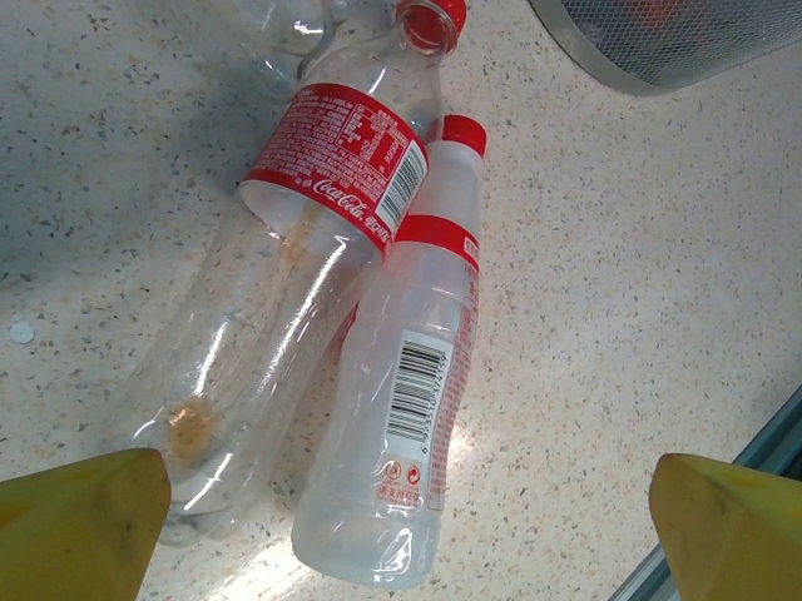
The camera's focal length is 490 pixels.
distance from fingertips to the red label at [341, 149]: 11.7 centimetres
the bottle at [366, 529] offset above or below gripper aim (wrist camera): 7.5 centimetres down
the bottle at [366, 529] side-to-side offset: 1.4 centimetres to the left
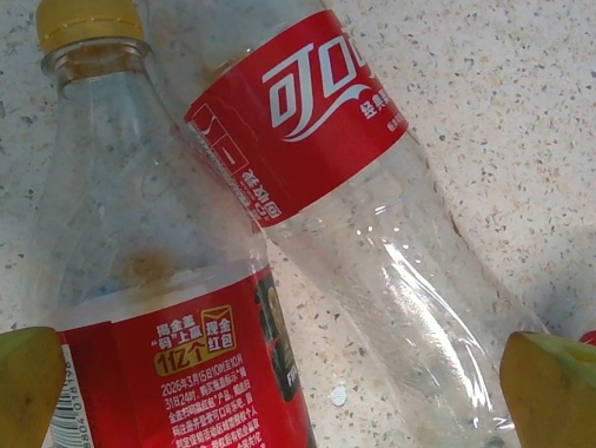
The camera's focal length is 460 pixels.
distance from fingertips to the red label at [299, 117]: 6.6 centimetres
the long red-labelled bottle at [280, 98] offset above or below gripper aim (wrist camera): 3.6 centimetres up
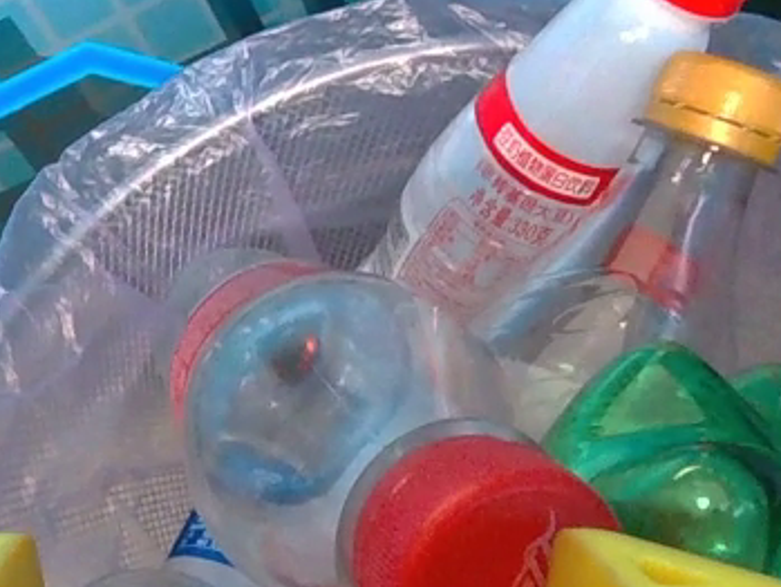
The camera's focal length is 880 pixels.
distance from fingertips to the bottle at [598, 59]: 16.4 centimetres
the gold cap offset above or below gripper aim (wrist camera): 1.9 centimetres up
